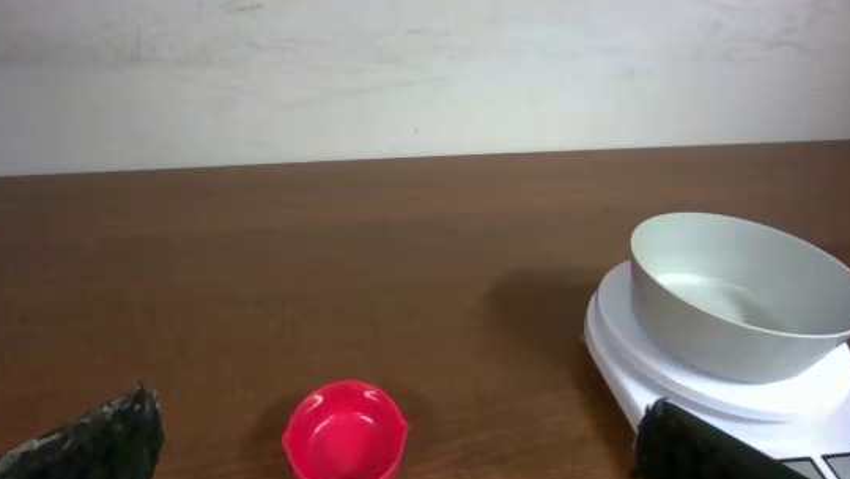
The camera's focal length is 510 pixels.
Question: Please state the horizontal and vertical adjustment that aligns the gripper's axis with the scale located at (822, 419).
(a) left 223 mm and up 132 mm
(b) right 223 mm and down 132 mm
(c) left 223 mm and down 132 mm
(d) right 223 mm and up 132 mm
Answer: b

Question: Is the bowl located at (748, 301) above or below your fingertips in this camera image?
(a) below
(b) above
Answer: b

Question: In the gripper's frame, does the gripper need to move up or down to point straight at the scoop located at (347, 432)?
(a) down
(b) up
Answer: a

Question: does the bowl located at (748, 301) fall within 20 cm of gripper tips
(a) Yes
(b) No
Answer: b

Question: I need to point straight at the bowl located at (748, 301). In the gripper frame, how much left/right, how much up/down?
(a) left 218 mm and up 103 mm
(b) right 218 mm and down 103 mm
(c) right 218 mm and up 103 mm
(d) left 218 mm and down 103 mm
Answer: b

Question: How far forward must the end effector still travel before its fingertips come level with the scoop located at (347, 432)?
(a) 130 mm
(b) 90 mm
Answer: a

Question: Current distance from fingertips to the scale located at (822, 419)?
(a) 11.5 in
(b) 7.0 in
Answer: a

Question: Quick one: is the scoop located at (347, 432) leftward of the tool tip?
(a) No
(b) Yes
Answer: b

